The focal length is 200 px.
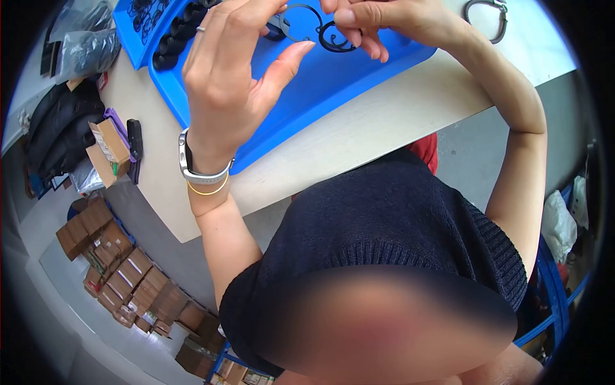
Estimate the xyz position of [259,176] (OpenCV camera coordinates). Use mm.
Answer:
(-71, -19, 332)

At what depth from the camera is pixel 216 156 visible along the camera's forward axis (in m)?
0.159

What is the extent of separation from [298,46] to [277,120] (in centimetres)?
12.0

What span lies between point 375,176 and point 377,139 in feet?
0.167

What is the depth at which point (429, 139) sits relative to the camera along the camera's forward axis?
0.354 metres

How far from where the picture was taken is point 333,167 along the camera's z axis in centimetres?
28.8

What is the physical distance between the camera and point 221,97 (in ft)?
0.303

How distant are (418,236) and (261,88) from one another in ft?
0.624

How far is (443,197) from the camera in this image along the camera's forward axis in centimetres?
18.4

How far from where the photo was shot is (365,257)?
168 millimetres

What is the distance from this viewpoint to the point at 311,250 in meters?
0.210

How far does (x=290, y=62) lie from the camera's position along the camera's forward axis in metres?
0.120

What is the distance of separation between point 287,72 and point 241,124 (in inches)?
1.97

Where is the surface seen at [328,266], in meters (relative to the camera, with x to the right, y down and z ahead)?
(0.027, 0.078, 0.182)

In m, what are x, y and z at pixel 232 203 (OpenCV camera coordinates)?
(-0.119, 0.027, 0.331)

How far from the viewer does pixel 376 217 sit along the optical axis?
0.666 ft
